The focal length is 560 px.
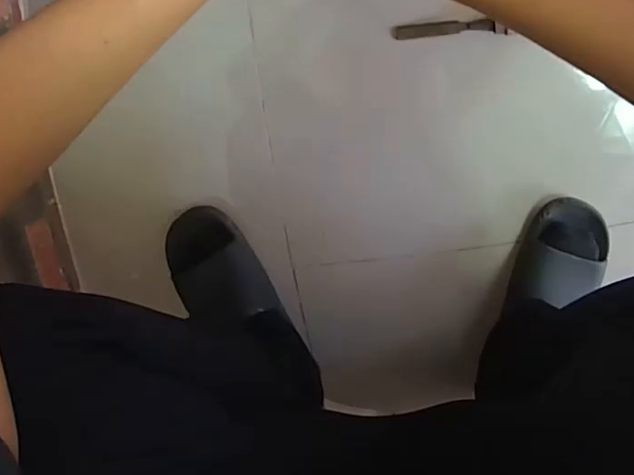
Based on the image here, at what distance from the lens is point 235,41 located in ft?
1.950

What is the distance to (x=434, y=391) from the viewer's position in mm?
673

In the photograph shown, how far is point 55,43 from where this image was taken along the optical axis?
26.0 centimetres

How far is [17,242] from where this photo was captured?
0.582 meters

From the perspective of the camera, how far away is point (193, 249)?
0.687 meters

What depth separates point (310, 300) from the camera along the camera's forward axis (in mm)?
701

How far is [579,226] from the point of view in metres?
0.586
